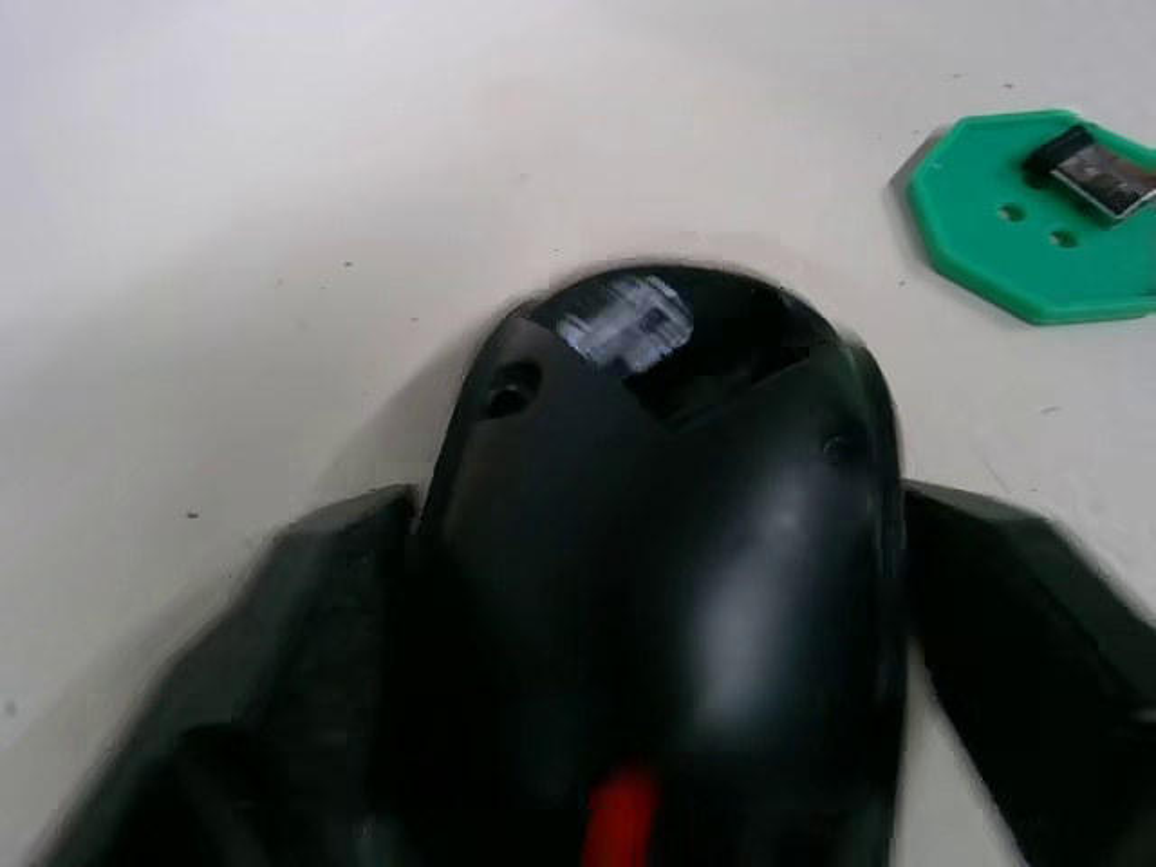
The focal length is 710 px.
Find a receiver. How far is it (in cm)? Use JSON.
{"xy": [1091, 167], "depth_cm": 13.0}
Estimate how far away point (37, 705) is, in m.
0.100
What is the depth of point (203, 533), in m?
0.111
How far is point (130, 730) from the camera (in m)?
0.058
